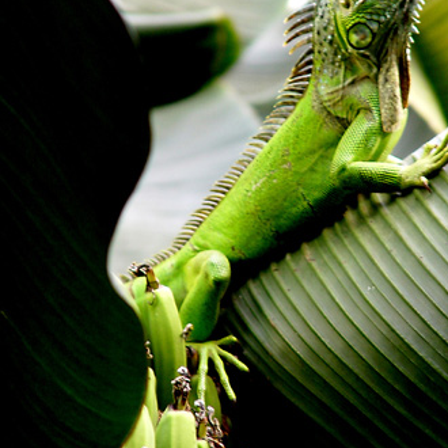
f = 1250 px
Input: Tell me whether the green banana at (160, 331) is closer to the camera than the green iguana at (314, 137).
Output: yes
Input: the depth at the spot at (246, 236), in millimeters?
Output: 1180
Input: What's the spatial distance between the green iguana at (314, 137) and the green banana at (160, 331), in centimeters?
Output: 28.5
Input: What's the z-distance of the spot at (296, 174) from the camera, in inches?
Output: 46.8
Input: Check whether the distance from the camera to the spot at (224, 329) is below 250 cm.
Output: yes
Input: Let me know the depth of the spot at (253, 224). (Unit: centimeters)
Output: 118.2
